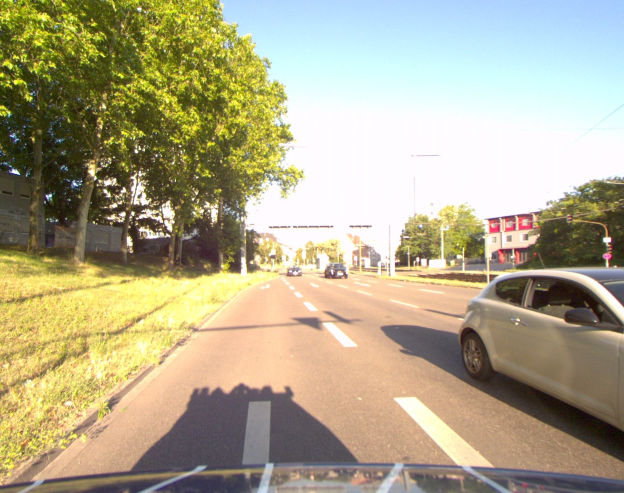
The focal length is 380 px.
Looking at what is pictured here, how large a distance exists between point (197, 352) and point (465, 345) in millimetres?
4891

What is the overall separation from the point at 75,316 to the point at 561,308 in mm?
10267

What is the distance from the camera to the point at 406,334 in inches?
358

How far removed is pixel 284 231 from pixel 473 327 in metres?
37.5

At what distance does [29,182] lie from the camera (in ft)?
82.6

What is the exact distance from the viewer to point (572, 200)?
2211 inches

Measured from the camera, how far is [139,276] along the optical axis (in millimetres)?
22119

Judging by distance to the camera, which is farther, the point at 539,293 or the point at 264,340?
the point at 264,340

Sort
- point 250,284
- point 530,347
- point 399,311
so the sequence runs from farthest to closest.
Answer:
1. point 250,284
2. point 399,311
3. point 530,347

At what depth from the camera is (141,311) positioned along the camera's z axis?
12.1 meters

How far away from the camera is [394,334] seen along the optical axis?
9186 millimetres

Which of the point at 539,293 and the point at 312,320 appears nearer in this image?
the point at 539,293

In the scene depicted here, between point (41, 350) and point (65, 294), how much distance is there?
6.17 metres

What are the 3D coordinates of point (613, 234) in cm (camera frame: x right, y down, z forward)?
(3666, -123, 5213)

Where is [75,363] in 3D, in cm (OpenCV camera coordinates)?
(-409, 201, 605)

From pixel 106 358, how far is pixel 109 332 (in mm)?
3249

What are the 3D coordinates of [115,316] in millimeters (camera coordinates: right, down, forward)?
(-5543, 1950, 10037)

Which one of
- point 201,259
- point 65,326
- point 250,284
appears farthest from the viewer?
point 201,259

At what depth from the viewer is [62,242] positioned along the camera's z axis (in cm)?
3052

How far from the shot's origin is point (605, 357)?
3266 millimetres

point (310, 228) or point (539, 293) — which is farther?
point (310, 228)

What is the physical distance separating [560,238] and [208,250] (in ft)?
178

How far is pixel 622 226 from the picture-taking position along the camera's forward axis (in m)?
51.6
